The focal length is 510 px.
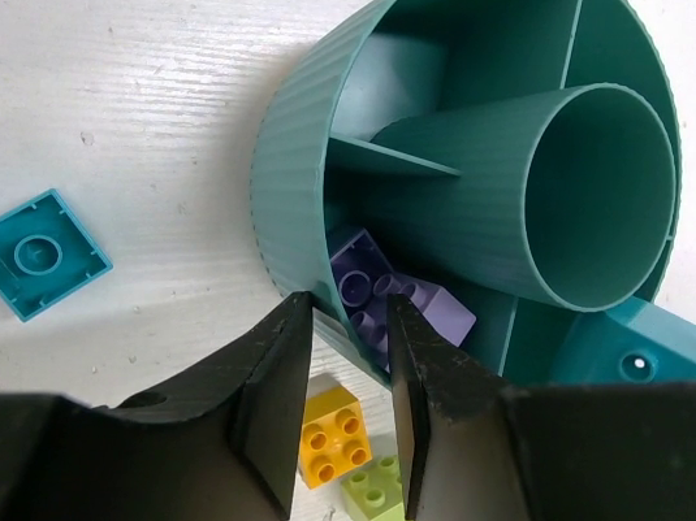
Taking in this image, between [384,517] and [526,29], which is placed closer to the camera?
[526,29]

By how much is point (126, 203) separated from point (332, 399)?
119mm

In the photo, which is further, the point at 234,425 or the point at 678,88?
the point at 678,88

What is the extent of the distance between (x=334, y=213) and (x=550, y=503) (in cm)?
17.5

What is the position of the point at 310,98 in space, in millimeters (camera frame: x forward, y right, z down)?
(136, -10, -44)

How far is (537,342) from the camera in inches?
7.21

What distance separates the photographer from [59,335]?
19.0cm

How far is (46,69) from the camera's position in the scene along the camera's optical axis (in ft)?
0.579

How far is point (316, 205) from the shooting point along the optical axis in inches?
4.84

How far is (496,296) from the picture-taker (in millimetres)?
162

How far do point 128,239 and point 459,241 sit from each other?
0.125 m

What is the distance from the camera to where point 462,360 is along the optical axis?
0.093 meters

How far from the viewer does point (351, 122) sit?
0.210 metres

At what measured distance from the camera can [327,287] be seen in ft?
0.430

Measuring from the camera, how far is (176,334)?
0.680 feet

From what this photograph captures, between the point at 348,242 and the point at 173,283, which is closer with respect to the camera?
the point at 348,242

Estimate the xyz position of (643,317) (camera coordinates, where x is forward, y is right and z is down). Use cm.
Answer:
(15.5, 9.2, 1.8)

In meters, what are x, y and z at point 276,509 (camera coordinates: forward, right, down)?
(0.106, -0.015, 0.051)

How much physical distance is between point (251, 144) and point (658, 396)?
0.195m

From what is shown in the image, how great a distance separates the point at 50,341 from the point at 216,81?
0.379 feet

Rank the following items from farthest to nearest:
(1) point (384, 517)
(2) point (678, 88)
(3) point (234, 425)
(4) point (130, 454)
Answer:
1. (2) point (678, 88)
2. (1) point (384, 517)
3. (3) point (234, 425)
4. (4) point (130, 454)

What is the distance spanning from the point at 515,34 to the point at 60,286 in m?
0.177

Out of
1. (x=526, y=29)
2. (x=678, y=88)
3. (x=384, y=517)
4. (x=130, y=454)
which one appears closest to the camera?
(x=130, y=454)
